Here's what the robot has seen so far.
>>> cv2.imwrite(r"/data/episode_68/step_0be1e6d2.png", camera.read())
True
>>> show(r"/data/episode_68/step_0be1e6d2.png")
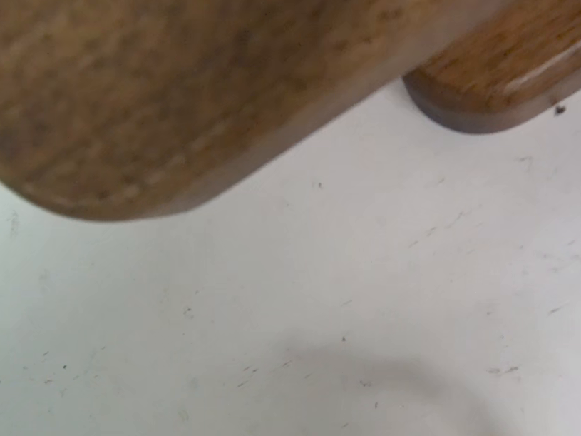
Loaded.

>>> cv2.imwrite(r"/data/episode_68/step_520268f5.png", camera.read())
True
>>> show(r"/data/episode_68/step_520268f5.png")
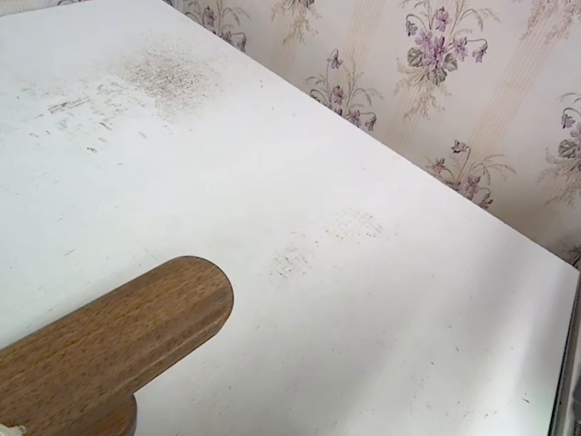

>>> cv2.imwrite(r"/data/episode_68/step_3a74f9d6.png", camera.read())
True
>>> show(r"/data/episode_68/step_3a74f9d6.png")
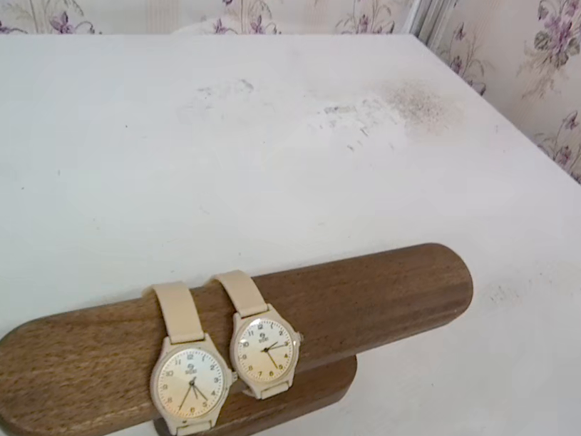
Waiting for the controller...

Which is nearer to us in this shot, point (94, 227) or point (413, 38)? Point (94, 227).
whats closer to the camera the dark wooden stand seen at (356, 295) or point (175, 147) The dark wooden stand seen at (356, 295).
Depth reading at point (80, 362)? 20 cm.
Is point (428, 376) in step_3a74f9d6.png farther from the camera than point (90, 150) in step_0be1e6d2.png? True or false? True.
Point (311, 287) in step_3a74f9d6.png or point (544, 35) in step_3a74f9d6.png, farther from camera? Point (544, 35) in step_3a74f9d6.png.
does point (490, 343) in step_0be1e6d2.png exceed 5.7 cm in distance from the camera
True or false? True.
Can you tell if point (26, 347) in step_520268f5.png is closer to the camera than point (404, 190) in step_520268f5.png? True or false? True.
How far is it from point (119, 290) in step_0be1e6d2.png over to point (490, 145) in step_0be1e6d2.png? 13 cm.
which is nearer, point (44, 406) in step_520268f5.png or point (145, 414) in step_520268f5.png Point (44, 406) in step_520268f5.png.
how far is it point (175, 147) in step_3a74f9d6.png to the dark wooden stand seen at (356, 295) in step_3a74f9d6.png 25 cm.
